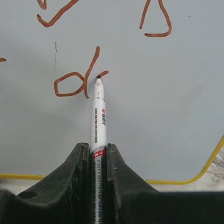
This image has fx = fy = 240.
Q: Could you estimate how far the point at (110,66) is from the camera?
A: About 19.2 centimeters from the camera.
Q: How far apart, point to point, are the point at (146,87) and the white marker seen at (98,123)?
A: Somewhere around 7.5 centimeters.
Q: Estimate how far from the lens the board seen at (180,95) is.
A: Close to 21.9 centimeters.
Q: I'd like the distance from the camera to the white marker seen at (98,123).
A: Estimated at 15.1 centimeters.
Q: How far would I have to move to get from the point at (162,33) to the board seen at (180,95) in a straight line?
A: Looks like 6.2 centimeters.
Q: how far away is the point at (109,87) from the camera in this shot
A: I'd estimate 20.3 centimeters.
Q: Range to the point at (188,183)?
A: The depth is 29.7 centimeters.
